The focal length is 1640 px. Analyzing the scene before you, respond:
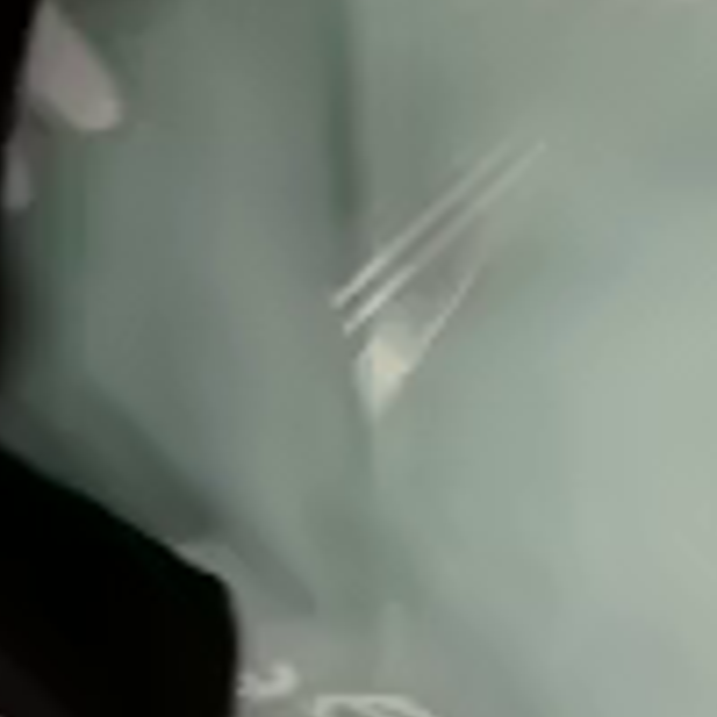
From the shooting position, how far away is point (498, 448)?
0.201 m

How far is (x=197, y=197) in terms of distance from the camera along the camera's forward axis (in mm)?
205

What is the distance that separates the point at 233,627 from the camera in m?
0.241

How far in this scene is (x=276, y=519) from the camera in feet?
0.740

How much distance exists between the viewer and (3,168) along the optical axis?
21.8 cm

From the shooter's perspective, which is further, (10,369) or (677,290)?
(10,369)

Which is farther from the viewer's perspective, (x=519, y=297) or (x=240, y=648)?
(x=240, y=648)

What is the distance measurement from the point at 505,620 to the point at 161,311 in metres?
0.061

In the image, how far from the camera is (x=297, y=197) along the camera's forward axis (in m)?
0.198

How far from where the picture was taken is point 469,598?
0.216m

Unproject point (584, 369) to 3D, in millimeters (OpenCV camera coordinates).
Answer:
(25, 1, 189)

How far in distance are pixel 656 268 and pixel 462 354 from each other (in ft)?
0.088

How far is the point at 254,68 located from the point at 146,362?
0.158 ft

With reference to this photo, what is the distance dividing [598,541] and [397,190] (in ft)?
0.161

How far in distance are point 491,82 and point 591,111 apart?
1.1 cm

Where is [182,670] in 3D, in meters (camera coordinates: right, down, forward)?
(-0.026, 0.047, 0.243)

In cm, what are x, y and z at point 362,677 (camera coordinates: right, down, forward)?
(0.1, 4.6, 23.3)

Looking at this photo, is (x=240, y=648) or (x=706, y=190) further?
(x=240, y=648)

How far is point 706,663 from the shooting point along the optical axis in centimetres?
20.3

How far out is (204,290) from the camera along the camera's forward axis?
21.2 centimetres
